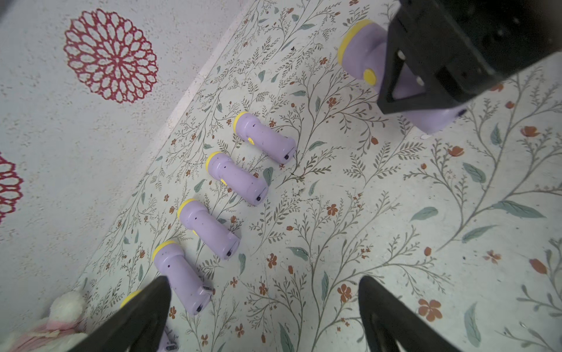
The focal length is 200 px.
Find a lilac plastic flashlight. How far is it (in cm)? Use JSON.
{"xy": [194, 295], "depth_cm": 28.2}
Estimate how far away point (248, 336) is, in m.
0.26
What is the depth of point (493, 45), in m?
0.09
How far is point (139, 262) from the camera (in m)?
0.42
